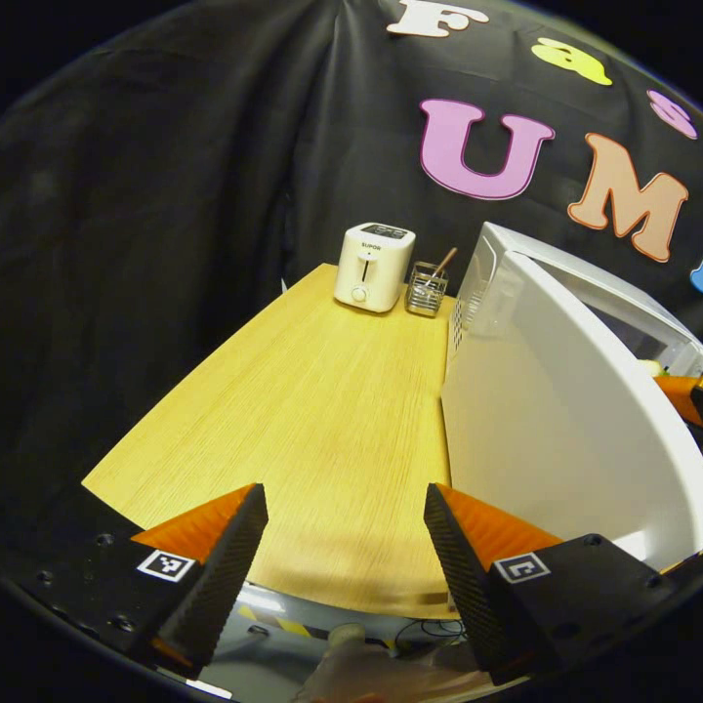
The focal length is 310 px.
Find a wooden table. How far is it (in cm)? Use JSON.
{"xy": [311, 411], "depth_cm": 38.1}
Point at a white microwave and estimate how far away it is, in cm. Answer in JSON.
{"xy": [506, 282], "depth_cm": 28.8}
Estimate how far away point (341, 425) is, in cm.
37.2
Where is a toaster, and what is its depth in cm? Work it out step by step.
Pixel: (375, 268)
Opposite edges: (340, 257), (404, 275)
Apparent size = √((404 - 340)² + (275 - 257)²) = 66 px
True size ≈ 13.1 cm
Distance from the camera = focal length · true size / apparent size = 310 · 13.1 / 66 = 61.5 cm
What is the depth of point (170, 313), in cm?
49.1
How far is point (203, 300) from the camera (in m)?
0.562
